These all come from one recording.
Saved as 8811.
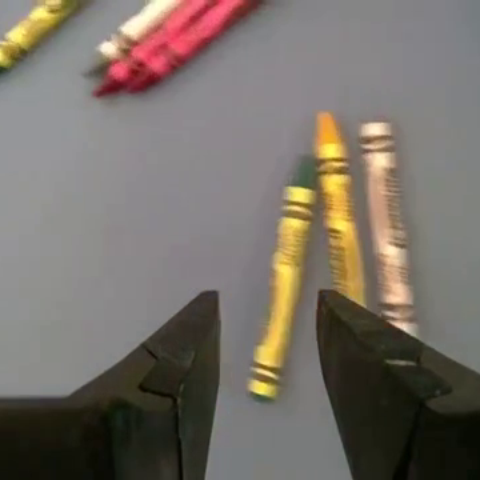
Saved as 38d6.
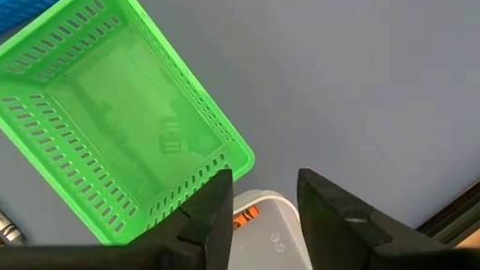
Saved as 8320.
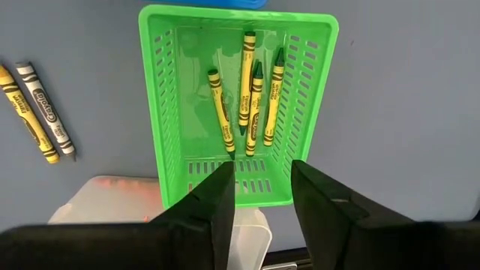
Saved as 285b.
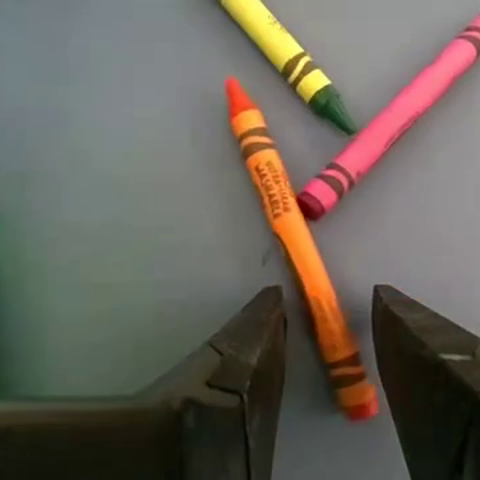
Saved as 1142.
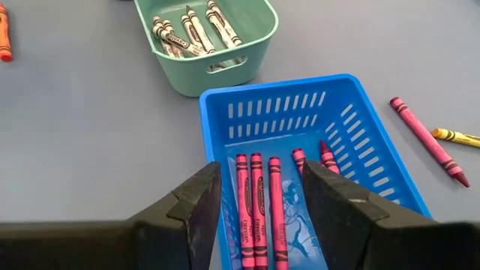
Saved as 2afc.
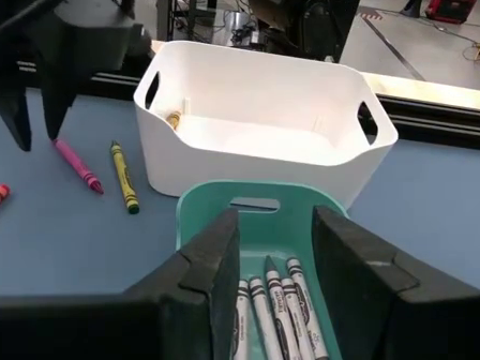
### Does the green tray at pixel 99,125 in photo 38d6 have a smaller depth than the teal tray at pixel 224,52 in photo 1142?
No

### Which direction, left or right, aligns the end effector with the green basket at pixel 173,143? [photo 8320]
left

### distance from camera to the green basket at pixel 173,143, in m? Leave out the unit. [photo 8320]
0.197

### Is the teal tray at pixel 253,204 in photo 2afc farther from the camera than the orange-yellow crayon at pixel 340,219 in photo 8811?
Yes

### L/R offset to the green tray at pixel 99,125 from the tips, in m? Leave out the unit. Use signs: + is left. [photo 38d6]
0.121

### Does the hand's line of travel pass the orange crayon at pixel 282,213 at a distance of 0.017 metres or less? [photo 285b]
No

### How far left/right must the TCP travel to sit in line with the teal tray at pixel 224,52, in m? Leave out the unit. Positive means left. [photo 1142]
0.021

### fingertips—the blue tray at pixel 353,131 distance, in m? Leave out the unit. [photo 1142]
0.100

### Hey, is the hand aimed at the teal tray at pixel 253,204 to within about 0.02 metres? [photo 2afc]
No

